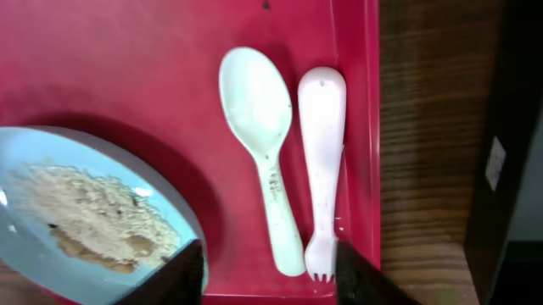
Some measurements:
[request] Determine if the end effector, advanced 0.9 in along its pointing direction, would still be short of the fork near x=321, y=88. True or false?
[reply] True
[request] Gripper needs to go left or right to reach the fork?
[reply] Right
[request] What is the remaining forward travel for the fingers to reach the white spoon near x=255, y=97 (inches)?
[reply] Approximately 2.3 in
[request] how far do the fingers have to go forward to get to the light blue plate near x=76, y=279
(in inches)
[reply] Approximately 4.1 in
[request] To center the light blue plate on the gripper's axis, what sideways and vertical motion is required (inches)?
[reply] Left 7.0 in, down 5.5 in
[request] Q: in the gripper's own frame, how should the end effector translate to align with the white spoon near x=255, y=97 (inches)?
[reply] Left 0.3 in, up 1.6 in
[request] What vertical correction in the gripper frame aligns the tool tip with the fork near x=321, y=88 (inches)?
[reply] Up 1.8 in
